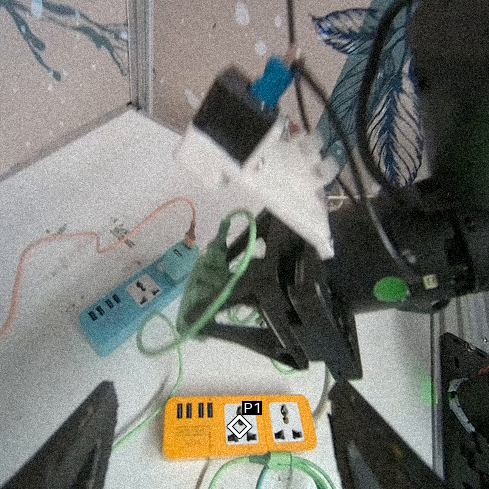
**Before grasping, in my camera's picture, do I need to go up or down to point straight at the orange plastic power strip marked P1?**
down

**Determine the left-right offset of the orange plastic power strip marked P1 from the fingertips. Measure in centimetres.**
right 1.9

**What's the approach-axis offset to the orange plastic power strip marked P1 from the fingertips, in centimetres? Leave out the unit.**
11.7

